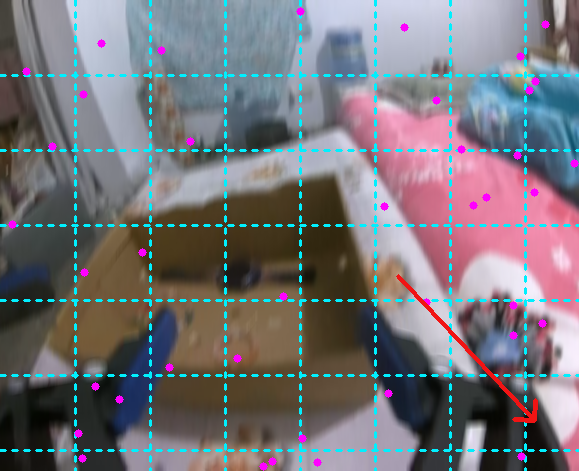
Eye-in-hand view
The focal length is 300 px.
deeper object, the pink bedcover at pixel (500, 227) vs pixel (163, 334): the pink bedcover at pixel (500, 227)
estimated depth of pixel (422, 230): 371 millimetres
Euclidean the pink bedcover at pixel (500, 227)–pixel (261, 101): 1961 millimetres
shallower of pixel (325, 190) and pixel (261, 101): pixel (325, 190)
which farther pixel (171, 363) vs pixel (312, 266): pixel (312, 266)
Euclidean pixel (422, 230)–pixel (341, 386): 263 millimetres
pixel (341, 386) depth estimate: 180 millimetres
